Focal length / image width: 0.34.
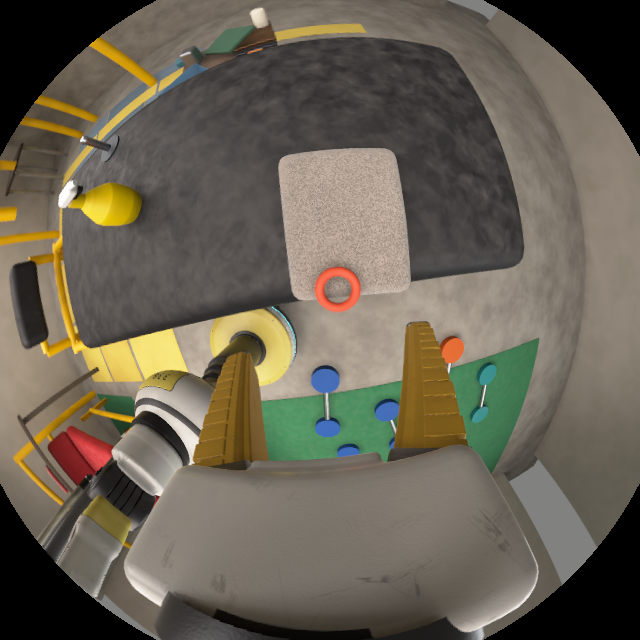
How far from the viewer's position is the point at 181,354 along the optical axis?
1.356 meters

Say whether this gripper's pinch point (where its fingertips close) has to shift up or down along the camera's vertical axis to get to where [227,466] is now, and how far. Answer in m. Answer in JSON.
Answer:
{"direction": "down", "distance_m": 0.020}

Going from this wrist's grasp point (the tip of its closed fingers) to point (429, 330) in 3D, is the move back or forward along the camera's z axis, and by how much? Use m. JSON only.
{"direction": "back", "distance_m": 0.037}

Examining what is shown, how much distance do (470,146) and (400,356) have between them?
3.912 ft

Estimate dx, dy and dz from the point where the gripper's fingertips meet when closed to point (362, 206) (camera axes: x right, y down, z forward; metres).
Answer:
(0.064, -0.216, 0.157)

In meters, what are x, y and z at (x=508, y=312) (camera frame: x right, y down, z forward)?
(1.398, -0.056, 1.177)

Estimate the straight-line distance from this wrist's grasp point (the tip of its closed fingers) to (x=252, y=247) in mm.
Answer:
313

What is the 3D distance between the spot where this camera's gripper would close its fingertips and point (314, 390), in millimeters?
1296

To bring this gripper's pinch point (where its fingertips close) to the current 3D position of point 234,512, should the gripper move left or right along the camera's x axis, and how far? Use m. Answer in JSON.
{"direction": "left", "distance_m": 0.025}

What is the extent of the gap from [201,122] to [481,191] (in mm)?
670

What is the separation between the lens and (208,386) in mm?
479

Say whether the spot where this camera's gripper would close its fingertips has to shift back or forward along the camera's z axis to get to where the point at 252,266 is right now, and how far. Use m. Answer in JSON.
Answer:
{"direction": "forward", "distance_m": 0.236}

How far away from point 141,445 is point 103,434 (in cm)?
369.0

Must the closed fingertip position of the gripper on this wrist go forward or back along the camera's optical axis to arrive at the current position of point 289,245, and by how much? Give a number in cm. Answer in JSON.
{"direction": "forward", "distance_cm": 18.5}

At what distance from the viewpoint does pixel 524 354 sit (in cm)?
125.5

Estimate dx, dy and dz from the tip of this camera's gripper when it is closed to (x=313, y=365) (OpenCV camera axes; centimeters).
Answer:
(-4.7, 25.8, 116.6)

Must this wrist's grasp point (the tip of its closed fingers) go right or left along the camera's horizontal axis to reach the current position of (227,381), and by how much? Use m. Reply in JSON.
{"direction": "left", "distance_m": 0.061}

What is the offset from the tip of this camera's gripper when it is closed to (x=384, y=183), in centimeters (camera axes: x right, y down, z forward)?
(10.4, -26.0, 14.2)

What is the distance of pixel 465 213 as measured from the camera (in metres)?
0.349

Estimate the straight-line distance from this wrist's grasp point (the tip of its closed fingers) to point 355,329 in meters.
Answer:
1.109
